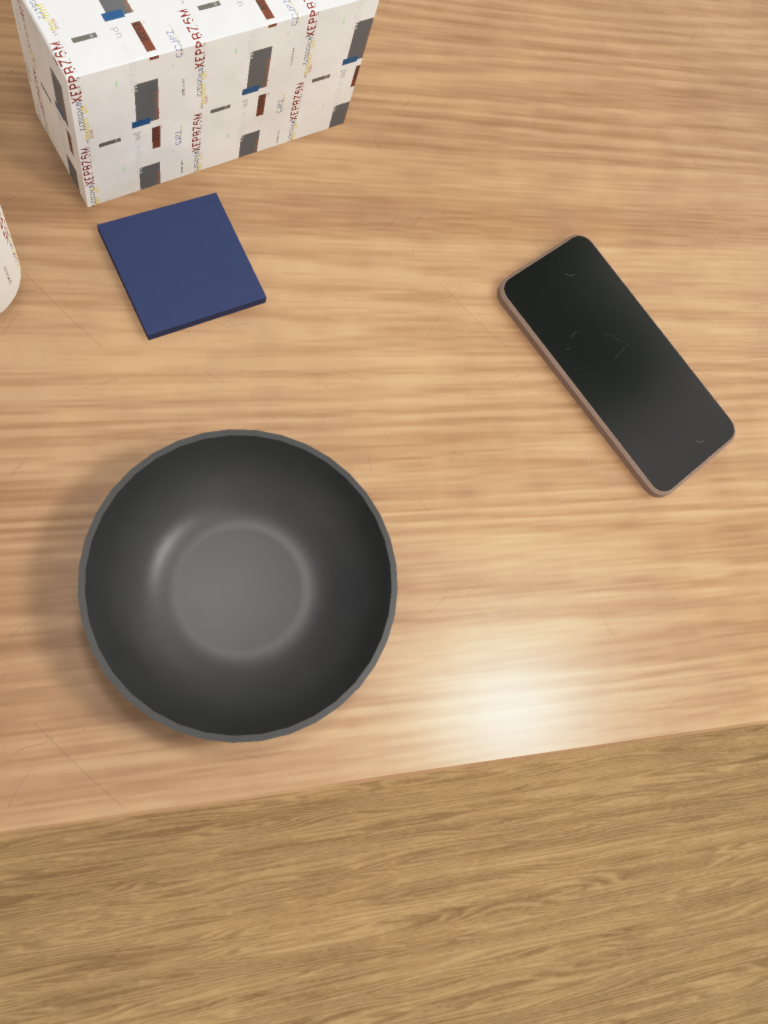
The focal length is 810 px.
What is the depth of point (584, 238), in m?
0.499
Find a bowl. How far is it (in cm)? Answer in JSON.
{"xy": [237, 585], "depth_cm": 40.1}
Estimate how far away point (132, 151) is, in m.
0.410
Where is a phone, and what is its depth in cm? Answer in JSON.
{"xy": [617, 364], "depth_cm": 48.3}
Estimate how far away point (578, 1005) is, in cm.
103.4
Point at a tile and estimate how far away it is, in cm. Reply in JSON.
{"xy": [181, 265], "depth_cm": 43.2}
